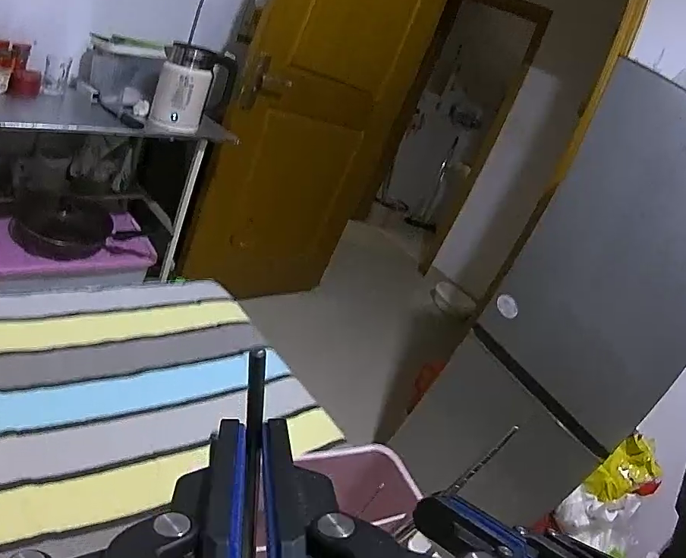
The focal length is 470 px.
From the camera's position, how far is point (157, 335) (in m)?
0.503

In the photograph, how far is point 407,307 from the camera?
263.0 centimetres

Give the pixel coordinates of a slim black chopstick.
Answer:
(256, 389)

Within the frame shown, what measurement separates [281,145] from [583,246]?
3.487 feet

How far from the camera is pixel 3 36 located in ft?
3.202

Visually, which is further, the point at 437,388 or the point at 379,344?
the point at 379,344

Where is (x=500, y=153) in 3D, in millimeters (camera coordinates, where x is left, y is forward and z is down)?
(-1023, 2793, -794)

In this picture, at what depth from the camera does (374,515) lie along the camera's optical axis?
0.298 metres

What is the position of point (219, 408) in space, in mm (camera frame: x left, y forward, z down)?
(125, 455, 133)

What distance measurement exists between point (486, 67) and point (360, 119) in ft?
6.962

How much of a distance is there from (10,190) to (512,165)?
265.7 cm

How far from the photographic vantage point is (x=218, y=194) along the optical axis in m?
1.515

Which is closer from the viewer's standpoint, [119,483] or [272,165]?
[119,483]

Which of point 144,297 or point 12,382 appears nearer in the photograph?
point 12,382

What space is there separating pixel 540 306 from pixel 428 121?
2.937 m

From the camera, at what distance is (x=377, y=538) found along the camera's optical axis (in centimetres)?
7.4

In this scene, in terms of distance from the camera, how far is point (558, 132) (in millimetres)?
2494

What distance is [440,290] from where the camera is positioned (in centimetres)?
287.1
